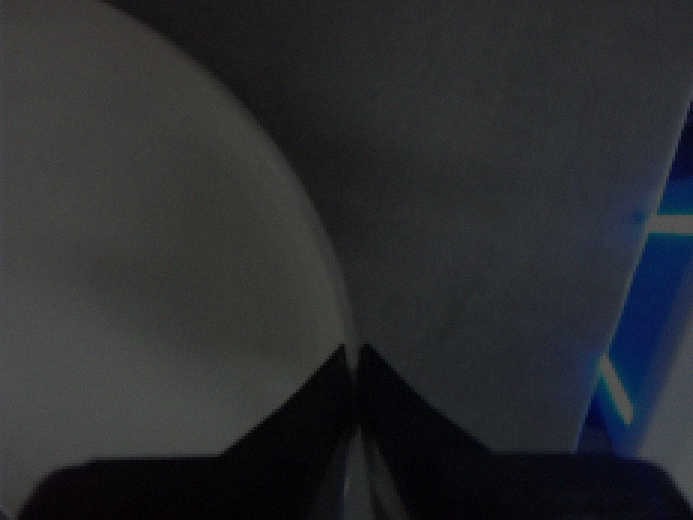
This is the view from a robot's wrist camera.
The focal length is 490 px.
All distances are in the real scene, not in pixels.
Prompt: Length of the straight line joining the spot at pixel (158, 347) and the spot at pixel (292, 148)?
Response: The real-world distance between the spot at pixel (158, 347) and the spot at pixel (292, 148) is approximately 12.9 centimeters.

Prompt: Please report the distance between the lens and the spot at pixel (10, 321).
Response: The distance between the camera and the spot at pixel (10, 321) comes out to 18.0 centimeters.

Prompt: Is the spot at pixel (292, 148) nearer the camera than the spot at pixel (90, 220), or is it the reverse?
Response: Of the two, the spot at pixel (292, 148) and the spot at pixel (90, 220), the one nearest the camera is the spot at pixel (90, 220).

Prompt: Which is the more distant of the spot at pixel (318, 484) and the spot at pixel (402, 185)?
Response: Depth comparison of the spot at pixel (318, 484) and the spot at pixel (402, 185): the farther is the spot at pixel (402, 185).

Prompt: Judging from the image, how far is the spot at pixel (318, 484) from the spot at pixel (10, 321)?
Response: distance from the spot at pixel (318, 484) to the spot at pixel (10, 321) is roughly 15.5 centimeters

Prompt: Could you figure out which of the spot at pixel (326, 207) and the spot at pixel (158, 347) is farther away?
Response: Between the spot at pixel (158, 347) and the spot at pixel (326, 207), the one that lies farther from the camera is the spot at pixel (326, 207).

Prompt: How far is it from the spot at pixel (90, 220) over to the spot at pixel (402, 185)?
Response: The spot at pixel (402, 185) lies at a distance from the spot at pixel (90, 220) of about 14.3 centimeters.

